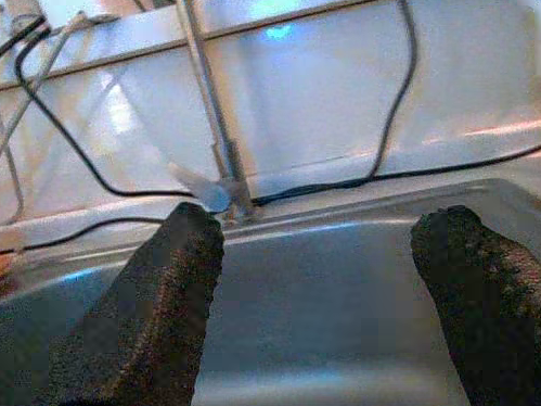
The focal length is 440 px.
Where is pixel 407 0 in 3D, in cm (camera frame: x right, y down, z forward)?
(13.7, -20.3, 42.4)

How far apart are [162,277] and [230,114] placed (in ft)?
1.421

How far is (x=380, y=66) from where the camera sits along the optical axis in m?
0.452

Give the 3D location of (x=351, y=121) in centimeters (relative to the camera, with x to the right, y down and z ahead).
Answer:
(9.0, -9.0, 47.6)

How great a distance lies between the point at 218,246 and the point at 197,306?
0.023 meters

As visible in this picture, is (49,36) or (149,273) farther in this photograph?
(49,36)

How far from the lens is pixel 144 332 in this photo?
0.207 ft

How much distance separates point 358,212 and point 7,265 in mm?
363

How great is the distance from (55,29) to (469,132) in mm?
448

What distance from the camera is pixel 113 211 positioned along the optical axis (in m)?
0.536

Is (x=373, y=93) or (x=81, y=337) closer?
(x=81, y=337)

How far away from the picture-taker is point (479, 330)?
7.6 centimetres

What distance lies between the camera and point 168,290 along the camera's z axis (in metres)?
0.070

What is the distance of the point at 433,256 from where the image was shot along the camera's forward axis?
0.321ft

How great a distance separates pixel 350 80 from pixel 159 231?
411 mm

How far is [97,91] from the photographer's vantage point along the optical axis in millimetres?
503

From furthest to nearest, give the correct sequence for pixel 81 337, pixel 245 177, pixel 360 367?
pixel 245 177 > pixel 360 367 > pixel 81 337

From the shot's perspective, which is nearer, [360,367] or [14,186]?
[360,367]

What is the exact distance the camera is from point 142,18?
1.488ft

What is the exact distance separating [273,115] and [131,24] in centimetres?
17.6

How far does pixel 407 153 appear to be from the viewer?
0.471m

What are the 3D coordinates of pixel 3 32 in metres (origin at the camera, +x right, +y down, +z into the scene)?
(-0.292, -0.188, 0.485)

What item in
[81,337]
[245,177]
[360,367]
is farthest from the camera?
[245,177]
